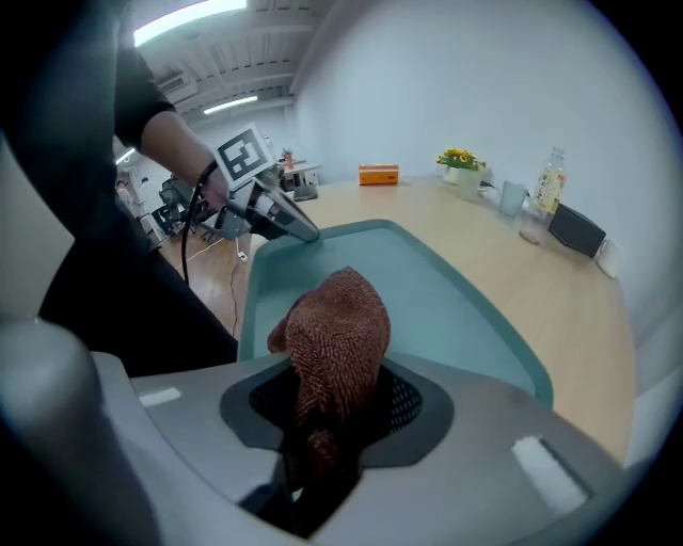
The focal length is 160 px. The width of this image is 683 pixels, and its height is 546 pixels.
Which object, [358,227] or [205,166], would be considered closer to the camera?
[205,166]

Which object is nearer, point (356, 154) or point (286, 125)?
point (356, 154)

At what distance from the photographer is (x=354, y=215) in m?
0.352

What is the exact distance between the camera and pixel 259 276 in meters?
0.215

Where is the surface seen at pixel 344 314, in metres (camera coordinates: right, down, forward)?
(0.002, 0.024, 0.089)

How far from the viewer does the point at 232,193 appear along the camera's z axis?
174mm

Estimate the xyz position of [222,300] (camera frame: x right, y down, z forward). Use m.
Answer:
(-1.119, 0.277, 1.319)

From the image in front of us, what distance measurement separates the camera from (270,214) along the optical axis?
0.704ft

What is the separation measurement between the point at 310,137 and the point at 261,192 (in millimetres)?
3299

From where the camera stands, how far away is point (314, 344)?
7.9 centimetres

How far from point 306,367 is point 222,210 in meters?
0.249

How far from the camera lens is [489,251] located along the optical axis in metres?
0.221

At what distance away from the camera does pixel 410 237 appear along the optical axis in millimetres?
247

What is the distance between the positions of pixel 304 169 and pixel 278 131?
3094 mm

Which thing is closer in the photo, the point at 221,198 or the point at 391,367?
the point at 391,367

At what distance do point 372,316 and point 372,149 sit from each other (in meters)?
1.641

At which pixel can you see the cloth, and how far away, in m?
(336, 342), 0.078 m

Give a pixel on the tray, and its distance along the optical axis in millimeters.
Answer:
[427,294], 171 millimeters

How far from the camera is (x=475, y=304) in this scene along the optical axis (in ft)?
0.492
